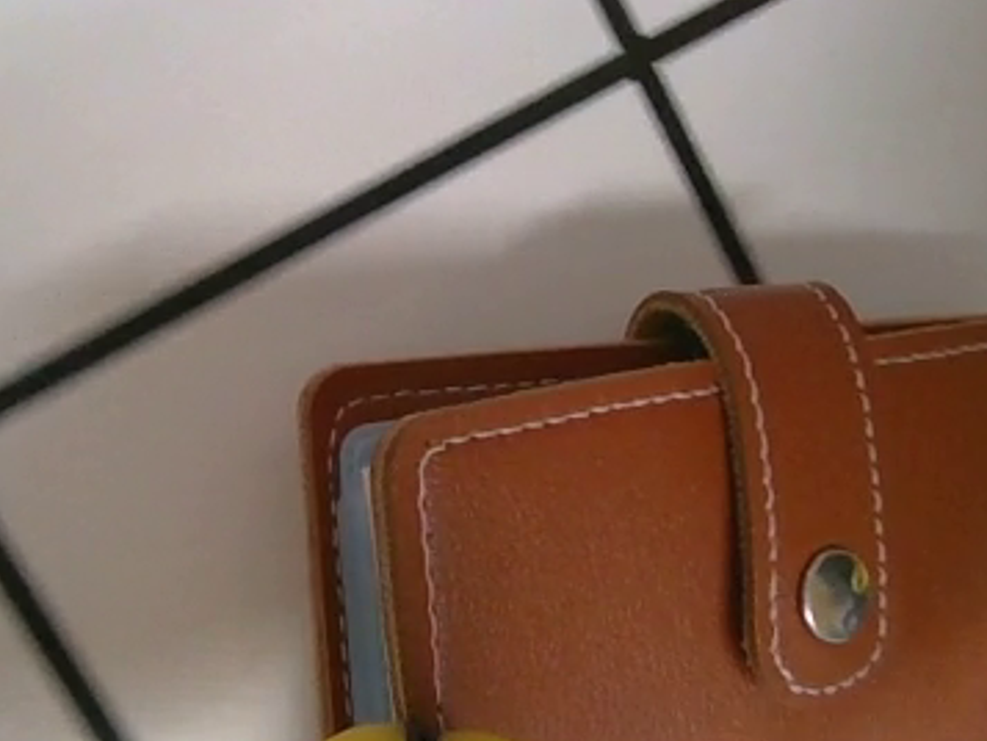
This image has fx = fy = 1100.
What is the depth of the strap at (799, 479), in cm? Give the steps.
Physical size ≈ 4.4 cm
Opposite edges: (730, 288), (869, 672)
Size in pixels = √((869 − 730)² + (672 − 288)²) = 408 px
Distance = focal length × physical size ÷ size in pixels = 1100 × 4.4 ÷ 408 = 11.9 cm
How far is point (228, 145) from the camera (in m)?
0.130
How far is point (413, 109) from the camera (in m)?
0.136
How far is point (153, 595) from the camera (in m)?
0.129
